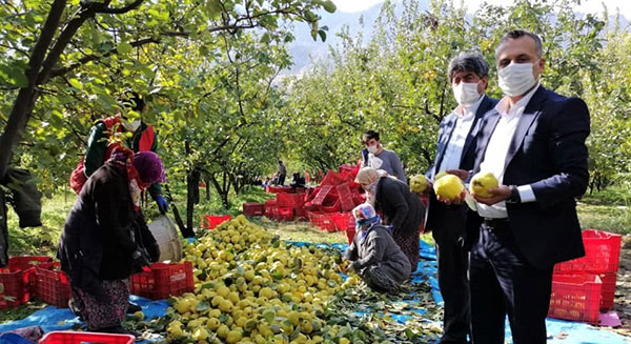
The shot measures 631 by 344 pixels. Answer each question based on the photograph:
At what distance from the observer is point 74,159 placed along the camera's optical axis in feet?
9.38

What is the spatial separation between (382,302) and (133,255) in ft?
7.92

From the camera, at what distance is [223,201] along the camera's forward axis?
13172mm

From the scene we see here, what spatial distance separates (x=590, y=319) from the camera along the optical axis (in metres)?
4.04

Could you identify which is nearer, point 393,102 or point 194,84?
point 194,84

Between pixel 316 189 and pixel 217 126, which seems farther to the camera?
pixel 316 189

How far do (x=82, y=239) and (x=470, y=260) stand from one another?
2.57 m

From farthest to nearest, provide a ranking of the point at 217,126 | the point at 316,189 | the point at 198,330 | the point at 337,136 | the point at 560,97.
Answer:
the point at 337,136 → the point at 316,189 → the point at 217,126 → the point at 198,330 → the point at 560,97

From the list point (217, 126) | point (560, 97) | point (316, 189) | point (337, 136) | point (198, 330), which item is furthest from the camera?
point (337, 136)

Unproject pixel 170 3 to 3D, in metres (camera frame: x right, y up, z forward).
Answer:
(-1.00, 1.16, 3.19)

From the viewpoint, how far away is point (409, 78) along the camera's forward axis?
329 inches

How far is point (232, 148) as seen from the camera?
33.9 ft

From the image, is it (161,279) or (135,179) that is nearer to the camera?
(135,179)

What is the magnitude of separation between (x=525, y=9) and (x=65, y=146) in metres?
6.83

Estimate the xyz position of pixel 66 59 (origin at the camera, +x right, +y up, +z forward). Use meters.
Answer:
(-1.52, 0.69, 2.82)

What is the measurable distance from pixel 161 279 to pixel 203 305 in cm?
74

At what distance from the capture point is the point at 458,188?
2326mm

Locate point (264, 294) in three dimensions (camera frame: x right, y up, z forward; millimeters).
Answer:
(-460, -1100, 4168)

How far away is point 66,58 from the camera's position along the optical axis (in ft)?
9.14

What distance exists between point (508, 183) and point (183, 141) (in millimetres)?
6654

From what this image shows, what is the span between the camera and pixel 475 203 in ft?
7.43

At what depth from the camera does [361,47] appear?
17859mm

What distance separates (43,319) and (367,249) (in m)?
2.97
